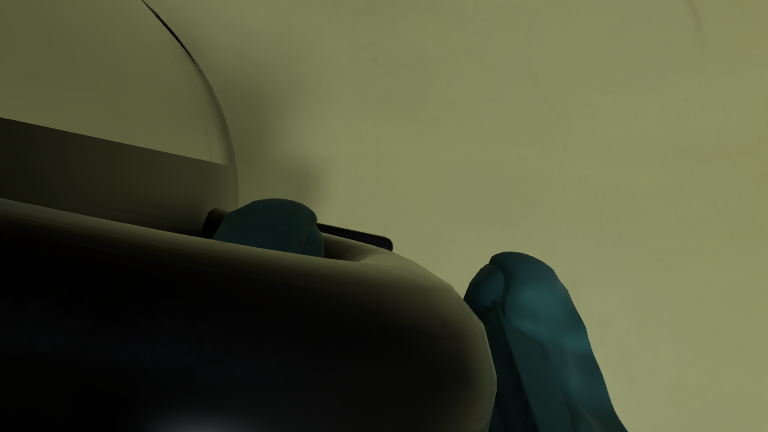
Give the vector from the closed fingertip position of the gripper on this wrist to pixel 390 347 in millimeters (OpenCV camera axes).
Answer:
(0, -1, -64)

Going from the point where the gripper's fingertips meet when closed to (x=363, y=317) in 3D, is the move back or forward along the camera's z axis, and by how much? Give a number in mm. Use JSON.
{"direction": "back", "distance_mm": 64}

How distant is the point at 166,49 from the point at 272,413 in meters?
0.143

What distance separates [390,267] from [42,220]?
0.107 feet

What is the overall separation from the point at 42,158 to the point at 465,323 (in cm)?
5.9

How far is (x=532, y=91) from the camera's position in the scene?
285mm

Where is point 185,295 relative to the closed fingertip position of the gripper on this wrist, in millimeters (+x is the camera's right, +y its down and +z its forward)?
(-15, -6, -71)

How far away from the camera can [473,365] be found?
6.9 cm

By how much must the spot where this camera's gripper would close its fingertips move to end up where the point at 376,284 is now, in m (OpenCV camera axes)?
(-0.001, -0.006, -0.059)

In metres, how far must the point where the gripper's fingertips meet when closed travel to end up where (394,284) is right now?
0.057

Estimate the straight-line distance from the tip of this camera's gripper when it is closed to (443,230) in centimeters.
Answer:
16.4

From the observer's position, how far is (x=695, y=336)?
0.294 m

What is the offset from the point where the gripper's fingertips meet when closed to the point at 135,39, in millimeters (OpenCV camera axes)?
(-52, -48, 29)

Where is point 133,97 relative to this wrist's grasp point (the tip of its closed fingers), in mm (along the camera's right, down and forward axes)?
(-47, -34, 13)

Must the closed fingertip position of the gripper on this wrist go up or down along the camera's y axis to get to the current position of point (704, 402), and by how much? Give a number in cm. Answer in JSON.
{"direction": "down", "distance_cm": 6.4}

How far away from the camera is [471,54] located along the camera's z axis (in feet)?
0.929

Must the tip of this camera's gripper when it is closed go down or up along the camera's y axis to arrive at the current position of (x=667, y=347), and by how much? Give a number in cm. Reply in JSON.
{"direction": "down", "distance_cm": 4.1}

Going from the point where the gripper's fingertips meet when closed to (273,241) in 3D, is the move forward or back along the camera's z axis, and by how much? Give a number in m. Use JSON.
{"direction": "back", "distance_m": 0.017}

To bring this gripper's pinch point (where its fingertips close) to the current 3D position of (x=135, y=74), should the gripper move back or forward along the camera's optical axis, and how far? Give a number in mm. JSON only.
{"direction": "forward", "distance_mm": 18}

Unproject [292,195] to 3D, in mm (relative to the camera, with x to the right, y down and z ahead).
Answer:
(-35, -8, 280)
